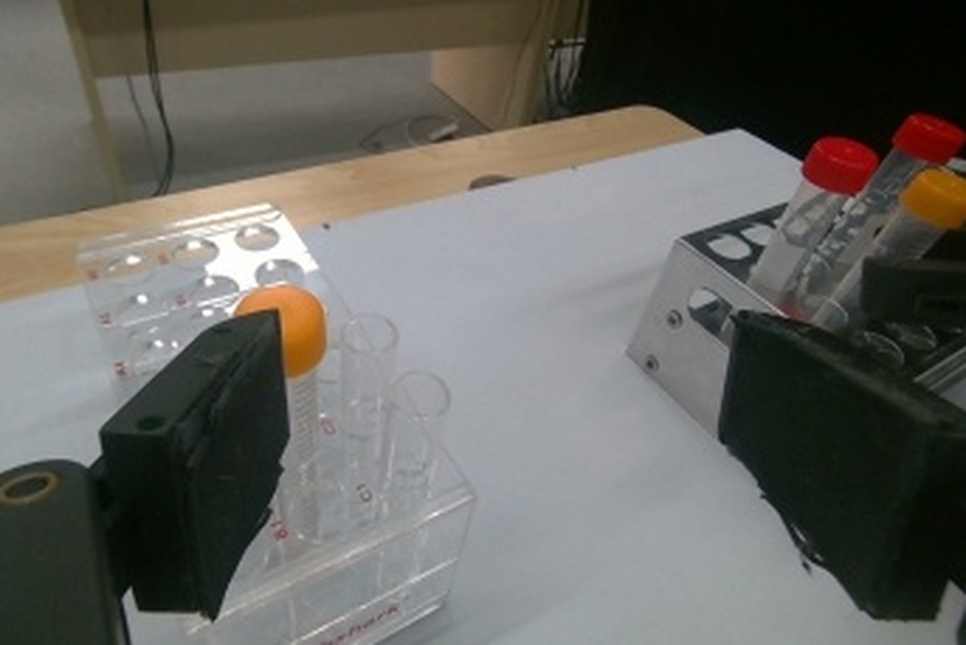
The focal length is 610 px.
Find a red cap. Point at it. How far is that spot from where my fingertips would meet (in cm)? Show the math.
Where the fingertips would meet: pixel (493, 378), depth ≈ 11.4 cm
Red cap: pixel (843, 161), depth ≈ 20.6 cm
Forward = object depth − fingertip depth = 20.6 − 11.4 = 9.2 cm
Right of the fingertips ≈ 12.7 cm
Down from the fingertips ≈ -6.7 cm
Total distance = √(forward² + right² + down²) = √(9.2² + 12.7² + (-6.7)²) = 17.1 cm
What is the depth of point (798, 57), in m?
1.011
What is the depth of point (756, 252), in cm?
26.8
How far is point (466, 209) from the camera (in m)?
0.401
